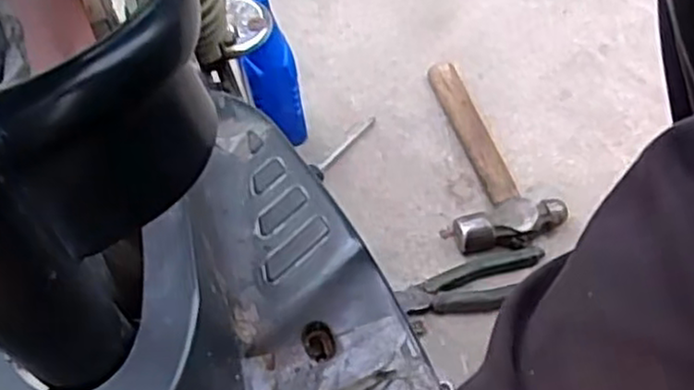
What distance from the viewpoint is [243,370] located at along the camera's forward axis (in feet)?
1.058

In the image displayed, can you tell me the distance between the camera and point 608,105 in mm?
818

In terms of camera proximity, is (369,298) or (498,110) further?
(498,110)

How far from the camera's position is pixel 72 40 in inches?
15.06

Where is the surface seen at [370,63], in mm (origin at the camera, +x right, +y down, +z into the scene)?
(27, -154, 872)

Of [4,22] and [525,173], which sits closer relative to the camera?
[4,22]

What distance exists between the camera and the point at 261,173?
37.1 centimetres

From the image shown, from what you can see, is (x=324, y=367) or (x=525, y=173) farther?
(x=525, y=173)

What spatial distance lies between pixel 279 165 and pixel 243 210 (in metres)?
0.031

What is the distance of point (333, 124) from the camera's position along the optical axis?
82.4cm

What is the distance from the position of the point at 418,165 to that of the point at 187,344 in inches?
20.47

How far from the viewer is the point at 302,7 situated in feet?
3.051

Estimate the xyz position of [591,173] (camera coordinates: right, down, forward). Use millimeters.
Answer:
(253, -22, 762)

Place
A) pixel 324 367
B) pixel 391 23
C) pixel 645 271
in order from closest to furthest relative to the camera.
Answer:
1. pixel 645 271
2. pixel 324 367
3. pixel 391 23

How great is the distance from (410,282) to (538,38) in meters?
0.371

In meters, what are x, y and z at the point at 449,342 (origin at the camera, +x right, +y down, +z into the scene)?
(0.093, 0.134, 0.671)

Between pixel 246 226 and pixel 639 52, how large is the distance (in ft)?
2.199

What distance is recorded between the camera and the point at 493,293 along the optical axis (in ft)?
2.246

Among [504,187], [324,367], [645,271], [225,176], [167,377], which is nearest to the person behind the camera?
[645,271]

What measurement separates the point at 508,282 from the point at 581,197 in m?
0.122

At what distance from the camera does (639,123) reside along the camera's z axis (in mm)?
804

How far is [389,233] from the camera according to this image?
0.738 metres

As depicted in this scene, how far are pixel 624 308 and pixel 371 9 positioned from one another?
2.452ft
